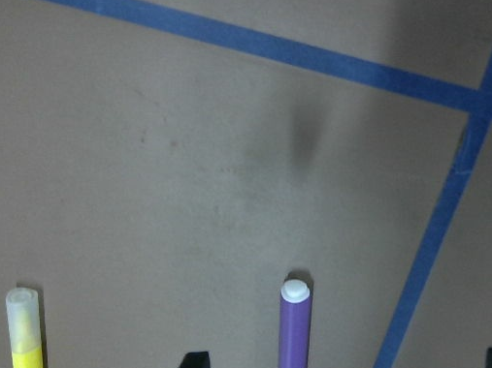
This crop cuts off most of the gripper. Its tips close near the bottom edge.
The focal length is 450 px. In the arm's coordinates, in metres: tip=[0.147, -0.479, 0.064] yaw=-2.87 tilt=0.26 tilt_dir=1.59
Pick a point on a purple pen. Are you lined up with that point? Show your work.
Purple pen: pixel (295, 300)
Where the gripper would land: (344, 258)
Offset right in the picture ≈ -0.025 m
Offset up in the picture ≈ -0.018 m
Picture right, in the arm's axes = (cos(yaw), sin(yaw)) = (cos(-2.87), sin(-2.87)) = (-0.963, -0.268)
Picture up, in the arm's axes = (-sin(yaw), cos(yaw)) = (0.268, -0.963)
Move = offset right × picture right + offset up × picture up = -0.025 × (-0.963, -0.268) + (-0.018) × (0.268, -0.963) = (0.019, 0.024) m
Target = tip + move = (0.147, -0.479) + (0.019, 0.024) = (0.166, -0.455) m
Distance to move = √(0.019² + 0.024²) = 0.031 m
Lined up (within 0.02 m)? 0.031 ≥ 0.02, so no
